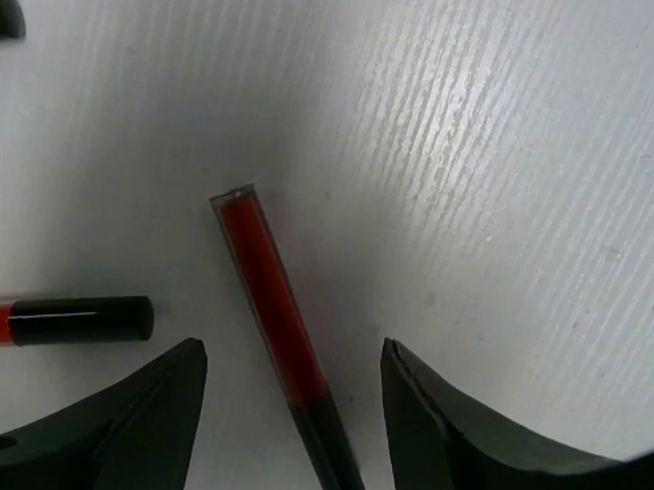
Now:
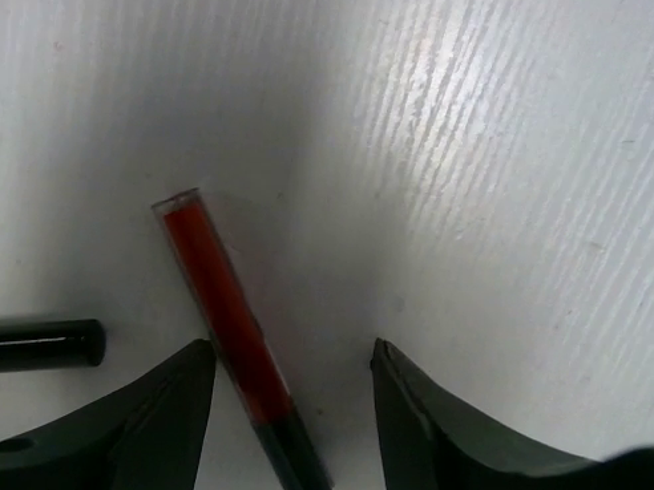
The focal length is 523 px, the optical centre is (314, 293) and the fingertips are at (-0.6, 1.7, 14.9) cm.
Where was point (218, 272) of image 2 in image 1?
[267, 261]
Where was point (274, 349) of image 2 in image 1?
[312, 336]
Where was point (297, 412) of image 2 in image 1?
[331, 397]
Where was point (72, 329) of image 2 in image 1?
[125, 304]
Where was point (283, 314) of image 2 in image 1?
[322, 303]
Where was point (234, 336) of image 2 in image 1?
[277, 321]
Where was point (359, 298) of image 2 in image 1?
[393, 291]
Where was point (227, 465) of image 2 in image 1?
[261, 446]
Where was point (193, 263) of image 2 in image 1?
[244, 252]
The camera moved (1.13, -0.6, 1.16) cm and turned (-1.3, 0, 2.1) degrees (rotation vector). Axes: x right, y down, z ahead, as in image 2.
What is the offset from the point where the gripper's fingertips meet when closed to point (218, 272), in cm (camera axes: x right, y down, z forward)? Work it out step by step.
In image 1: (267, 261)
Lens distortion: small
With the camera's turn undone = (267, 261) rotated by (1.3, 0, -2.1) degrees = (266, 251)
Disparity in x = 266 − 218 = 48 px
Pixels from centre = 266 − 314 = -48 px
Depth = (focal length × move right − pixels from centre × move ahead) ÷ disparity = (523 × 1.13 − (-48) × 1.16) ÷ 48 = (590.99 − (-55.68)) ÷ 48 = 646.67 ÷ 48 = 13.5 cm
Right of the camera = (x − centre x) × depth ÷ focal length = (218 − 314) × 13.5 ÷ 523 = -2.5 cm
Down from the camera = (y − centre y) × depth ÷ focal length = (272 − 293) × 13.5 ÷ 523 = -0.5 cm
From the fingertips = (right, down, depth) − fingertips = (-2.5, -0.5, 13.5) − (-0.6, 1.7, 14.9) = (-1.9, -2.2, -1.4) cm
Would the fingertips close on that exact spot? no
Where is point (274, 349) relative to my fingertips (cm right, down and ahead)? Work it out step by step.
In image 1: (312, 336)
Lens distortion: small
With the camera's turn undone = (312, 336) rotated by (1.3, 0, -2.1) degrees = (313, 324)
Disparity in x = 313 − 274 = 39 px
Pixels from centre = 313 − 314 = -1 px
Depth = (focal length × move right − pixels from centre × move ahead) ÷ disparity = (523 × 1.13 − (-1) × 1.16) ÷ 39 = (590.99 − (-1.16)) ÷ 39 = 592.15 ÷ 39 = 15.2 cm
Right of the camera = (x − centre x) × depth ÷ focal length = (274 − 314) × 15.2 ÷ 523 = -1.2 cm
Down from the camera = (y − centre y) × depth ÷ focal length = (349 − 293) × 15.2 ÷ 523 = 1.6 cm
From the fingertips = (right, down, depth) − fingertips = (-1.2, 1.6, 15.2) − (-0.6, 1.7, 14.9) = (-0.6, -0.1, 0.3) cm
Would the fingertips close on that exact spot? yes
